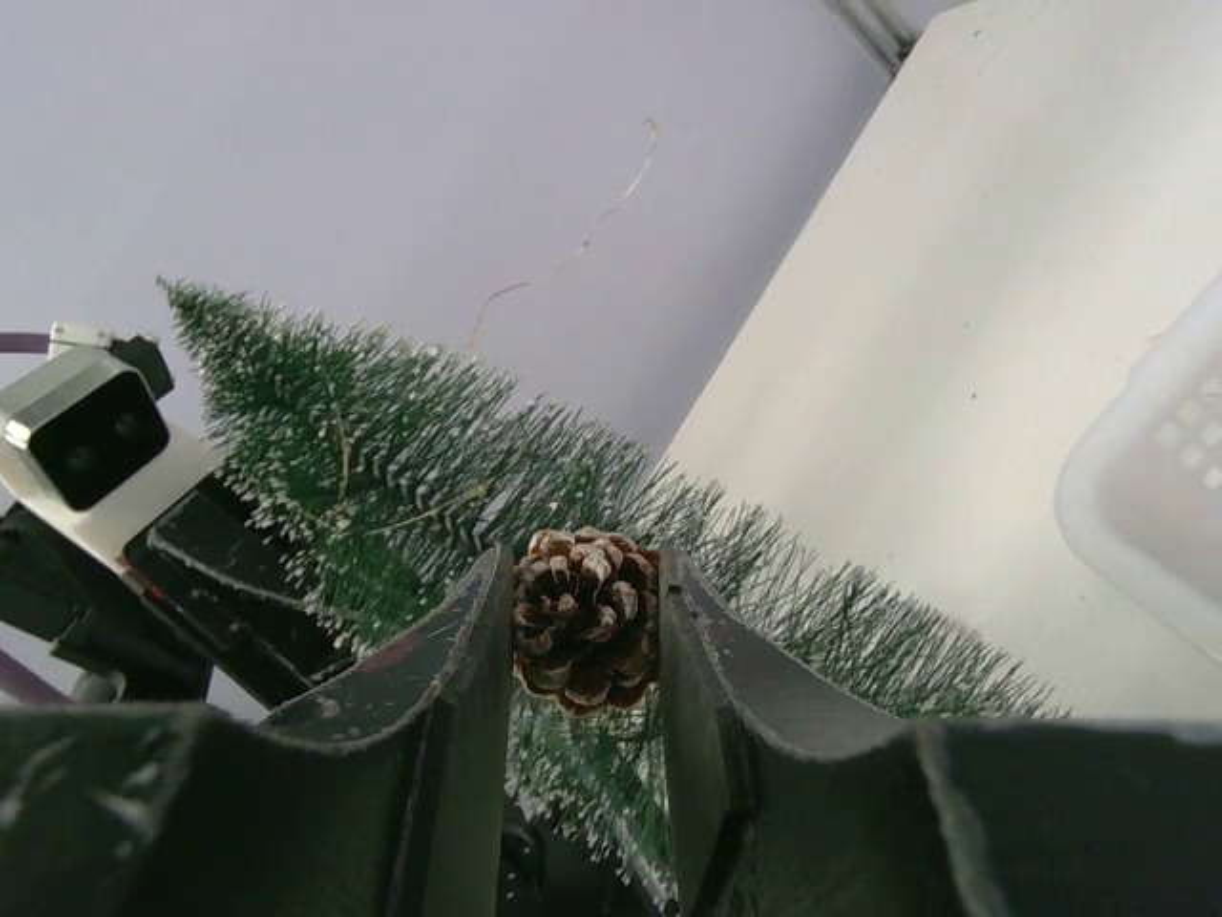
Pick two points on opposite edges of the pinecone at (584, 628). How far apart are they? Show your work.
True size ≈ 3.5 cm
Edges: (583, 713), (587, 528)
Size in pixels = √((587 − 583)² + (713 − 528)²) = 185 px
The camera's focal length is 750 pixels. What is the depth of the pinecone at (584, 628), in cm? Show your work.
Distance from the camera = focal length × true size / size in pixels = 750 × 3.5 / 185 = 14.2 cm
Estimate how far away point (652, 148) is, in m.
0.708
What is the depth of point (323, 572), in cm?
19.8
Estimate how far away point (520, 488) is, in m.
0.193
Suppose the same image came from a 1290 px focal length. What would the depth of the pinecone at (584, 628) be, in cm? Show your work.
Distance from the camera = focal length × true size / size in pixels = 1290 × 3.5 / 185 = 24.4 cm
